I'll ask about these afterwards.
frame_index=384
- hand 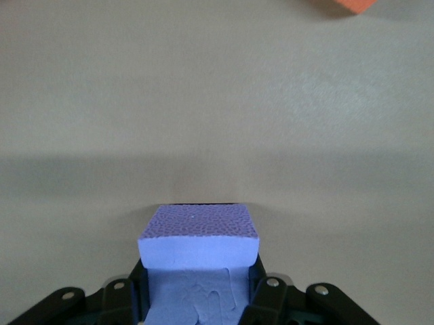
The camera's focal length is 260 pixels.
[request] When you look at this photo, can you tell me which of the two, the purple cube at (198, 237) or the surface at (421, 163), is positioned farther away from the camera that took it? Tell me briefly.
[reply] The farther one is the surface at (421, 163).
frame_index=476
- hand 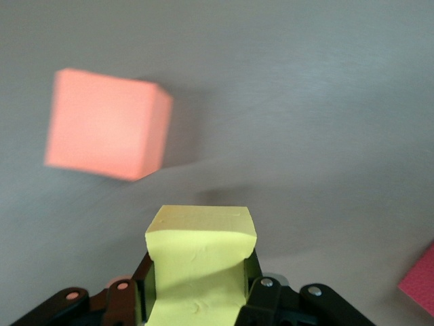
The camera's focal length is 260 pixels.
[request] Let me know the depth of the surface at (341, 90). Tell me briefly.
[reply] Close to 220 mm.
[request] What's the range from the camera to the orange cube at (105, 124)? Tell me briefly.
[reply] Depth: 162 mm.
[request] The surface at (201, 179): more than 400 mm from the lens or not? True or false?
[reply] False
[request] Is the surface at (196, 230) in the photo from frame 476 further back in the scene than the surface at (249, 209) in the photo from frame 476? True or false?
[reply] False
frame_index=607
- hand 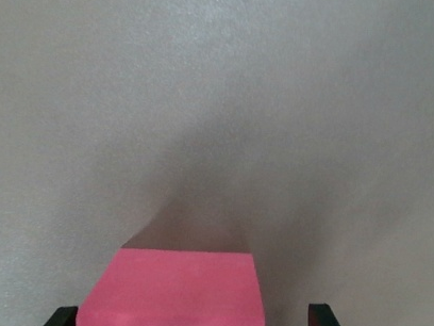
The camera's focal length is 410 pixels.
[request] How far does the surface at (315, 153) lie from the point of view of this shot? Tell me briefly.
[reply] Somewhere near 183 mm.
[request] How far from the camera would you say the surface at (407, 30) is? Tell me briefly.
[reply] Depth: 176 mm.
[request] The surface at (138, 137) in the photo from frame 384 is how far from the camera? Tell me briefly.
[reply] The camera is 187 mm from the surface at (138, 137) in the photo from frame 384.
